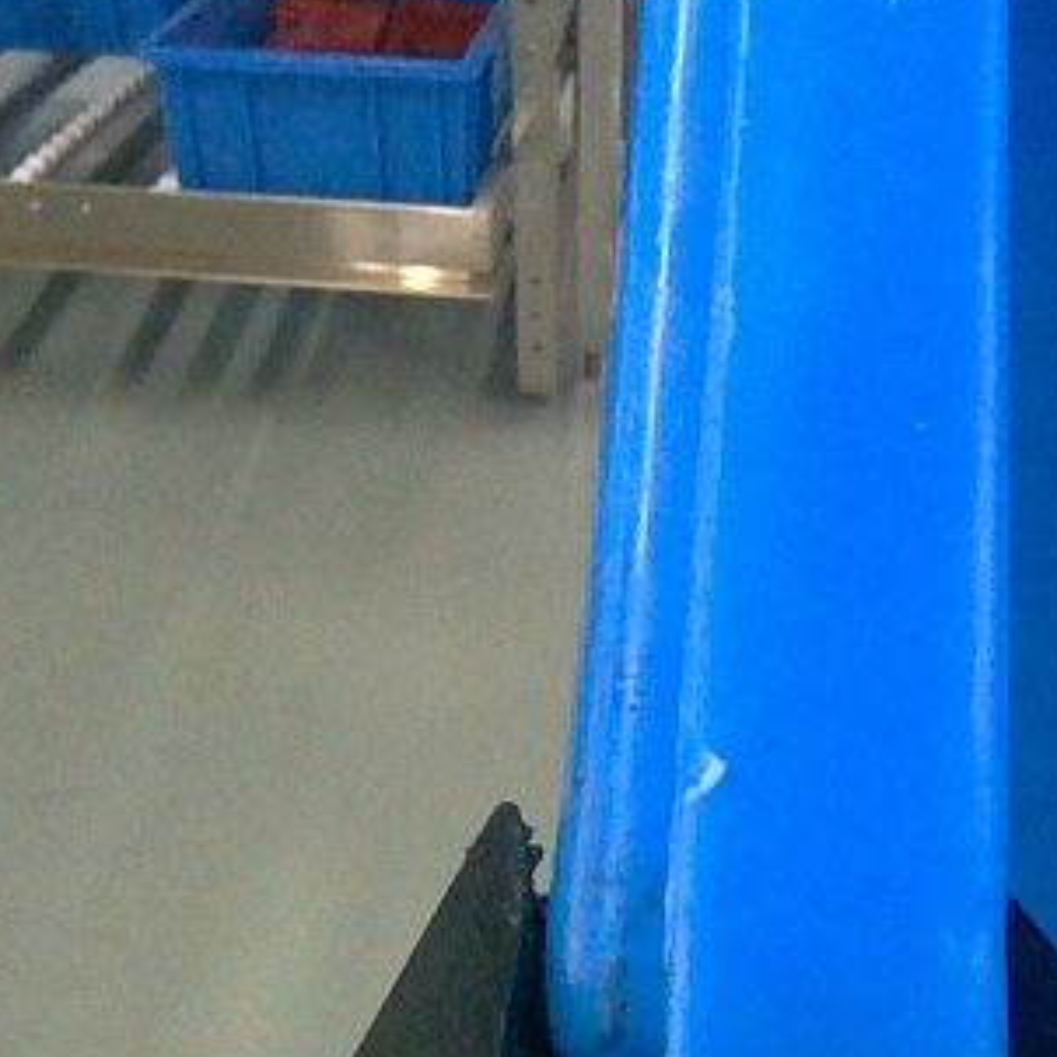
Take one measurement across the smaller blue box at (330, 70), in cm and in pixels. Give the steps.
Physical size ≈ 34.4 cm
Opposite edges: (148, 60), (508, 80)
Size in the image = √((508 - 148)² + (80 - 60)²) = 361 px
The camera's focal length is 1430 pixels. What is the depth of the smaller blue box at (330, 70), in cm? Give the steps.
Distance = focal length × physical size / size in the image = 1430 × 34.4 / 361 = 136.3 cm
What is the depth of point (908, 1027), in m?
0.064
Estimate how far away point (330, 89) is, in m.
1.320
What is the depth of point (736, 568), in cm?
7.0
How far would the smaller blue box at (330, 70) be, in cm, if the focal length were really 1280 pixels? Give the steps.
Distance = focal length × physical size / size in the image = 1280 × 34.4 / 361 = 122.0 cm
